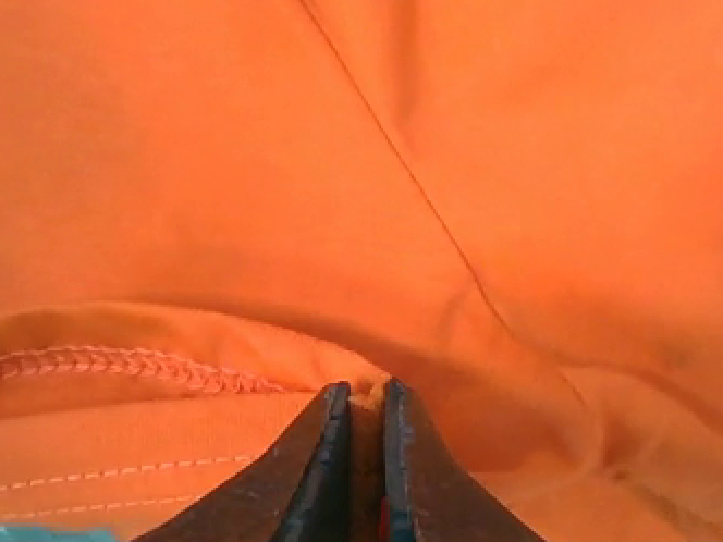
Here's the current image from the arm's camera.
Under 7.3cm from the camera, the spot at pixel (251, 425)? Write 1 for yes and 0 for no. 0
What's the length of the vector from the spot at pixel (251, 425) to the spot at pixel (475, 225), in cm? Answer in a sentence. The vector from the spot at pixel (251, 425) to the spot at pixel (475, 225) has a length of 6.2cm.
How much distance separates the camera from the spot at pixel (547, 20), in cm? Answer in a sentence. In this image, the depth of the spot at pixel (547, 20) is roughly 16.8cm.
